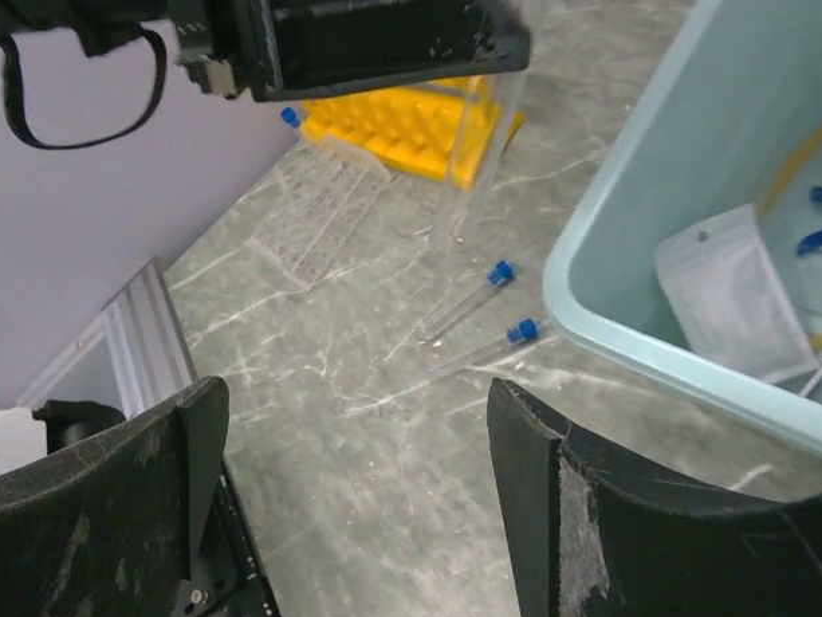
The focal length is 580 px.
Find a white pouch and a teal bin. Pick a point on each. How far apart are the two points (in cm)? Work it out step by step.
White pouch: at (718, 275), depth ≈ 31.4 cm
Teal bin: at (773, 61), depth ≈ 31.5 cm
Difference across the image ≈ 12.2 cm
Depth difference = 31.5 - 31.4 = 0.1 cm
Straight-line distance = √(difference across the image² + depth difference²) = √(12.2² + 0.1²) = 12.2 cm
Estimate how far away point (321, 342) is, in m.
0.502
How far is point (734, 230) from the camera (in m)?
0.313
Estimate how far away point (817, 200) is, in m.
0.338
